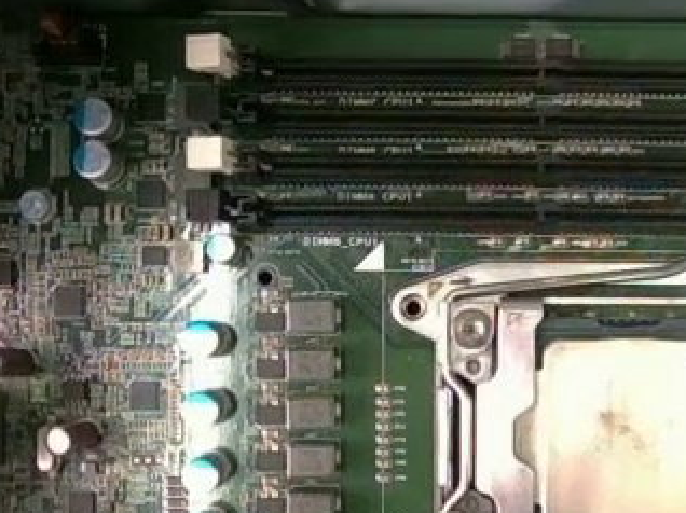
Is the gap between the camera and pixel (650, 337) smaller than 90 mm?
no
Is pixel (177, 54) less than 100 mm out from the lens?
no
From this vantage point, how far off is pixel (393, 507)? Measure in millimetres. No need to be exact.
185 mm
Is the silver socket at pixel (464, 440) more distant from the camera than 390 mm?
no
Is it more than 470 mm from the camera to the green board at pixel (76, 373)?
no
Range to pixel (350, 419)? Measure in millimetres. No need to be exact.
188 mm
